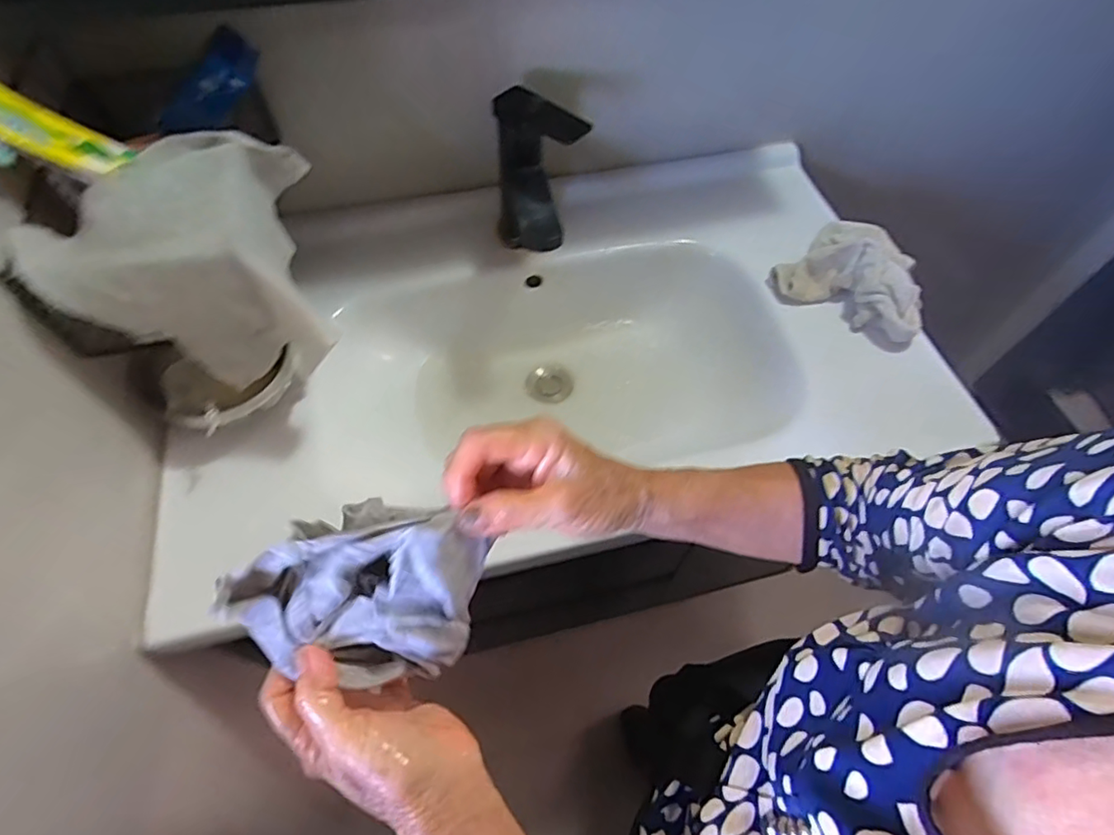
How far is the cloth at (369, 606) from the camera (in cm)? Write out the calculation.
Endpoints: (215, 586), (477, 586)
Real size ≈ 14.1 cm
Size in pixels = 477 - 215 = 262 px
Focal length ≈ 570 px
Distance from the camera = focal length · real size / size in pixels = 570 · 14.1 / 262 = 30.7 cm
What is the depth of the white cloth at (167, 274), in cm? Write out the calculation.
Endpoints: (2, 256), (293, 254)
Real size ≈ 24.5 cm
Size in pixels = √((293 - 2)² + (256 - 254)²) = 291 px
Distance from the camera = focal length · real size / size in pixels = 570 · 24.5 / 291 = 48.0 cm
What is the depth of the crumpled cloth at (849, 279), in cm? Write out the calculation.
Endpoints: (775, 266), (921, 332)
Real size ≈ 18.2 cm
Size in pixels = √((921 - 775)² + (332 - 266)²) = 160 px
Distance from the camera = focal length · real size / size in pixels = 570 · 18.2 / 160 = 64.8 cm
